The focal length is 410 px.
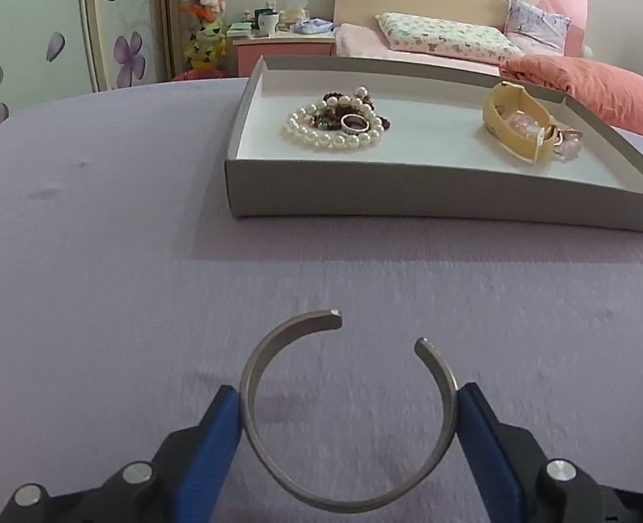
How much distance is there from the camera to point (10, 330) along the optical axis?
0.154 meters

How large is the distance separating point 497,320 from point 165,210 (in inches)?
7.28

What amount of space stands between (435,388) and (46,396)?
0.158 metres

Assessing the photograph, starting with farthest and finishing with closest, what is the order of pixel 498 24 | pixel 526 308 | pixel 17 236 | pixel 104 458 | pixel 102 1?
pixel 498 24
pixel 102 1
pixel 17 236
pixel 526 308
pixel 104 458

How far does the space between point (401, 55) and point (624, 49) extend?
183.9cm

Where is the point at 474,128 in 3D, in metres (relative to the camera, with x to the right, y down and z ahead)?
(0.129, -0.116, 0.319)

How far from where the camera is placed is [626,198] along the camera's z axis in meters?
0.207

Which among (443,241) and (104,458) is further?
(443,241)

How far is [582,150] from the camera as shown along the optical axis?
1.048ft

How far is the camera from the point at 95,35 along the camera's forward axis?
3.599 ft

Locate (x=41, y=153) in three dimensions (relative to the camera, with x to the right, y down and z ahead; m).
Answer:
(-0.245, -0.098, 0.283)

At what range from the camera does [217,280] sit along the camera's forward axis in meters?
0.181

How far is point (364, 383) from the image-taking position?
14.5cm

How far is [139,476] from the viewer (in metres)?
0.067

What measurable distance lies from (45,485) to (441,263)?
0.201 metres

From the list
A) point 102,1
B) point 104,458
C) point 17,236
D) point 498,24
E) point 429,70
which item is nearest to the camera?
point 104,458

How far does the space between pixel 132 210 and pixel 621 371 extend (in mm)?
274

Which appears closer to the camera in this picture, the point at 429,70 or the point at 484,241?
the point at 484,241

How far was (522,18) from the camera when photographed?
5.565ft

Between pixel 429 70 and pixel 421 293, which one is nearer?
pixel 421 293

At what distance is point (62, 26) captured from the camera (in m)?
0.917

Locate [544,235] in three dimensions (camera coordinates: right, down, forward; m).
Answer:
(0.133, -0.018, 0.217)

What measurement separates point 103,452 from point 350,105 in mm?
286
